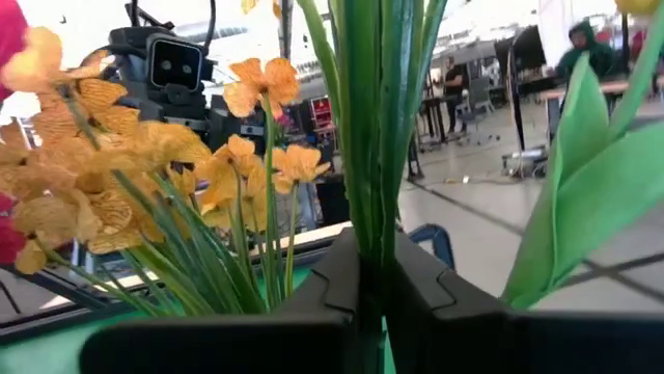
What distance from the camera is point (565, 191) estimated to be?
102 mm

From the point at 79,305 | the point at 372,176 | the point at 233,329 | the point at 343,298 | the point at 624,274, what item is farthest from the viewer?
the point at 624,274

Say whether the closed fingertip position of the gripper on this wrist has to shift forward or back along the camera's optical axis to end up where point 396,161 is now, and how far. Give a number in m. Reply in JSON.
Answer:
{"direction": "back", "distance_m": 0.030}

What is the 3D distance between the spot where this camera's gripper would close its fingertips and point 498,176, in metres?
4.450

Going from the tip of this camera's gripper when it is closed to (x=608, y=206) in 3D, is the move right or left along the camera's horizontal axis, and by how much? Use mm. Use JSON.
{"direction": "right", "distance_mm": 71}

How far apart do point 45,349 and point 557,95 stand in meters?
4.107

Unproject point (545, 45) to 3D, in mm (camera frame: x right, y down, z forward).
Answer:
(2249, -1459, 3456)

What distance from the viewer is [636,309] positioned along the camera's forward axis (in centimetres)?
152.3

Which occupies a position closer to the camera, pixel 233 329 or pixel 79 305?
pixel 233 329

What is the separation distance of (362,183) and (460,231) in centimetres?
298.0

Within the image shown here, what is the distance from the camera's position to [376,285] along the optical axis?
85mm

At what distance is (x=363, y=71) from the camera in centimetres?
7.4

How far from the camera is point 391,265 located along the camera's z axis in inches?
3.17

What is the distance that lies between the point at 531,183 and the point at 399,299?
13.371 ft

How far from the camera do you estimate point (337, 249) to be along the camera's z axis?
0.273ft

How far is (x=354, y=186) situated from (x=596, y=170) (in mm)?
76

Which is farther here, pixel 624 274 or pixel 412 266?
pixel 624 274

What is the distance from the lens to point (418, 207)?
366.3cm

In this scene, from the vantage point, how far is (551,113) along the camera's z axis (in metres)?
3.488

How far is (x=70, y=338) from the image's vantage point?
54.0 cm

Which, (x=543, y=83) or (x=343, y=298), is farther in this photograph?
(x=543, y=83)

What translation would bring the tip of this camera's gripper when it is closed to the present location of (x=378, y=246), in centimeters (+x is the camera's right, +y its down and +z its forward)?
(0.2, -0.3, -2.5)

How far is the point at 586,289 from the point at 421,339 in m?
2.188

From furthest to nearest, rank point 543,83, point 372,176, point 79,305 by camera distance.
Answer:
point 543,83 > point 79,305 > point 372,176

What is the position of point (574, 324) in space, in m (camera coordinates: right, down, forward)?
(0.024, 0.014, 0.033)

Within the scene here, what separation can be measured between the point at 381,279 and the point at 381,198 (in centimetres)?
2.1

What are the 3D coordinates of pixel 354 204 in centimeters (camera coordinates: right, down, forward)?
(0.6, 0.5, 8.4)
